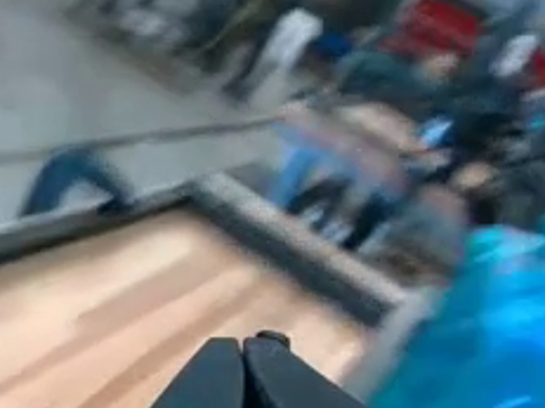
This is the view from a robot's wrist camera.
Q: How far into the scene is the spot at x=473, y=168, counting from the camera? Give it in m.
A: About 1.991 meters.
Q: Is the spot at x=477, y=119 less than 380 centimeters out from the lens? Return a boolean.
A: True
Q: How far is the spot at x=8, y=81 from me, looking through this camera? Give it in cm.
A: About 385.3 centimeters.
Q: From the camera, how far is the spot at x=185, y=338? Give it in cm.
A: About 59.4 centimeters.
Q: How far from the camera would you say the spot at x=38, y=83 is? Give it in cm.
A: About 406.1 centimeters.
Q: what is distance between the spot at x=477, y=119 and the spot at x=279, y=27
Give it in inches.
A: About 131.3 inches.
